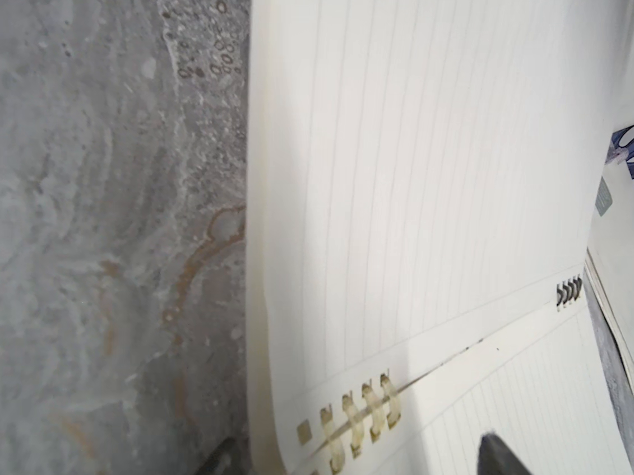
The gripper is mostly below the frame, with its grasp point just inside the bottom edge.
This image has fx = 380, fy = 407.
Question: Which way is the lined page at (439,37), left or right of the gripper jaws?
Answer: right

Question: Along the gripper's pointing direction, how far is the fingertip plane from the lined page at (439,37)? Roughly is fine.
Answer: around 7 centimeters

